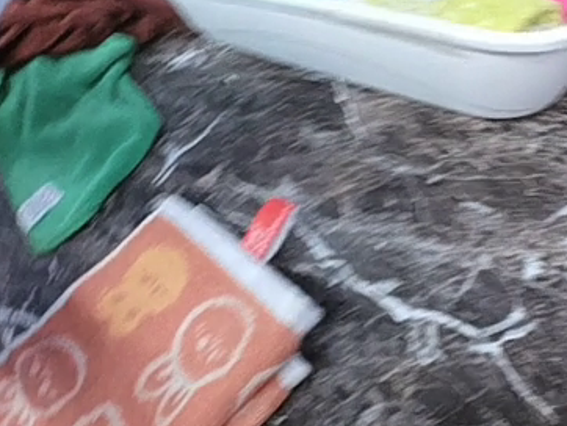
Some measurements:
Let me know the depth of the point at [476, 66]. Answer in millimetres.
Roughly 262 mm.

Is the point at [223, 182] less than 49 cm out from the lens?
Yes.

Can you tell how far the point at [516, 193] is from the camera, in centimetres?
Roughly 27.6 cm.

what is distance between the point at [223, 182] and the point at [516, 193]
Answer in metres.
Roughly 0.175 m.

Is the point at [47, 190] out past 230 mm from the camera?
Yes.

